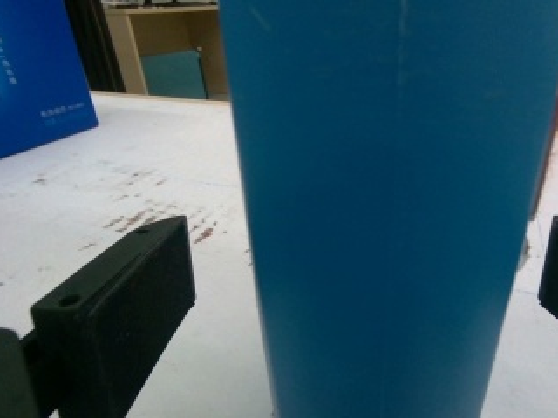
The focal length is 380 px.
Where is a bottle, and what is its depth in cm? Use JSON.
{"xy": [398, 201], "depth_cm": 4.2}
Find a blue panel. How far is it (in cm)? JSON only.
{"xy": [14, 79], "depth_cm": 34.7}
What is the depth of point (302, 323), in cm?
5.4
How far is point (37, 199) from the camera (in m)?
0.277
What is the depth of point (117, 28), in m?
2.189
